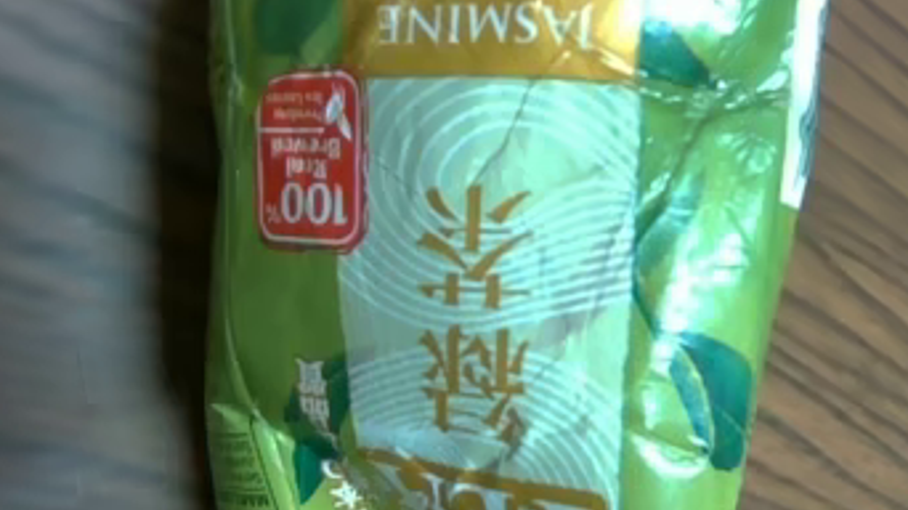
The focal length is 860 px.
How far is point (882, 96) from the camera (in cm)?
18.4
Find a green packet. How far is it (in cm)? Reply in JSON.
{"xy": [519, 65], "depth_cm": 7.6}
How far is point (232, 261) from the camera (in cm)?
8.6
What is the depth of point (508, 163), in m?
0.078
